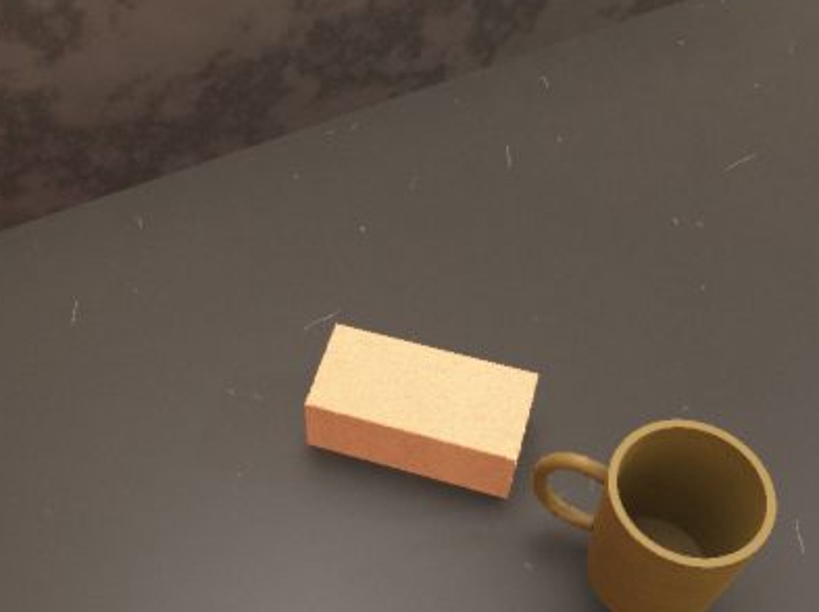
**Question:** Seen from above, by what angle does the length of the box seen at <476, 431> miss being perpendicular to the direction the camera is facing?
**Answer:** approximately 15 deg

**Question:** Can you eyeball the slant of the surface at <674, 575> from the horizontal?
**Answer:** approximately 88 deg

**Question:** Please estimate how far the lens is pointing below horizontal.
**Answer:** approximately 54 deg

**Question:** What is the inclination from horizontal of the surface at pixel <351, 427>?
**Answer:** approximately 89 deg

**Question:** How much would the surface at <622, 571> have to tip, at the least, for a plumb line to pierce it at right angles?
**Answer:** approximately 87 deg

